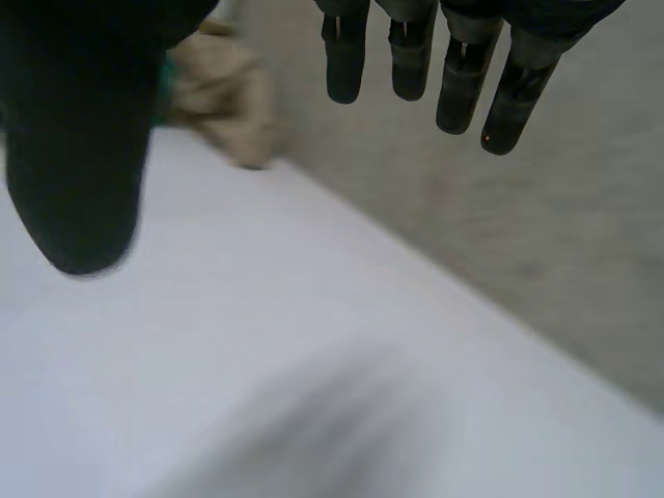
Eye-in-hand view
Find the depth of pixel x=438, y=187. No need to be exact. About 65 cm.
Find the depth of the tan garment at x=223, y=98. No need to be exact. About 70 cm.
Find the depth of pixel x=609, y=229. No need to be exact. About 52 cm.
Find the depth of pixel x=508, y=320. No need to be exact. About 58 cm.
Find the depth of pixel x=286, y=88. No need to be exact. About 81 cm.
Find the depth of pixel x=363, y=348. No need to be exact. About 37 cm.
